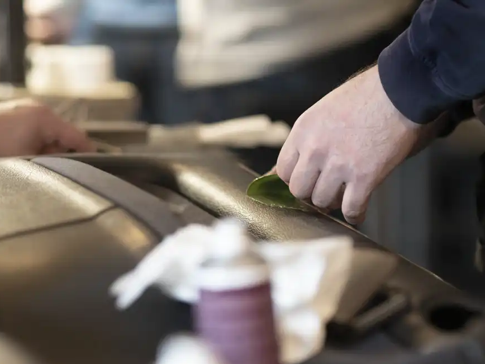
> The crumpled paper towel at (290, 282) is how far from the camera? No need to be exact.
28 inches
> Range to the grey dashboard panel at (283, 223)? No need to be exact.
37 inches
